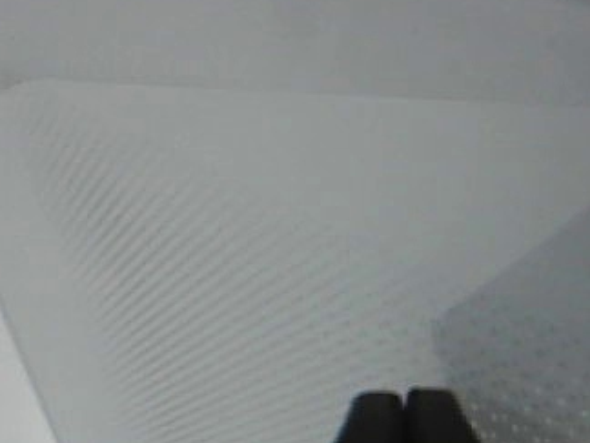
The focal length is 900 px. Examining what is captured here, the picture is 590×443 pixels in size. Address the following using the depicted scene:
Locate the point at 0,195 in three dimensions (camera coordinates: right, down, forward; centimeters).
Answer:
(-6.4, -0.6, 20.8)

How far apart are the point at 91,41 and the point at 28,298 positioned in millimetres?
102

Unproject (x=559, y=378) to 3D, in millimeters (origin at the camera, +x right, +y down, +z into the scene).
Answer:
(33, 20, 110)

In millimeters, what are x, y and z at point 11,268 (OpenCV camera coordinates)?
(-67, 11, 228)

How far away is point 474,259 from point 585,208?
0.019m

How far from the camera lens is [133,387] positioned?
0.704 feet

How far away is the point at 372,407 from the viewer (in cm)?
11.0

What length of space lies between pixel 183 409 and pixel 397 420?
101mm

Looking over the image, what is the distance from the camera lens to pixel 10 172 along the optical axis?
19.7 centimetres

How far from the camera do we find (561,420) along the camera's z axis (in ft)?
0.374

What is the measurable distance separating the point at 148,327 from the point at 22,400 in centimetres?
24.2

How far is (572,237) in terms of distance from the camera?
97 millimetres

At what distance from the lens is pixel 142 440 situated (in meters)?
0.228

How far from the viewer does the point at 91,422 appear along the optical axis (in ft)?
0.815

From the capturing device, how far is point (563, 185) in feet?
0.310

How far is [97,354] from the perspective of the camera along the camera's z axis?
8.62 inches
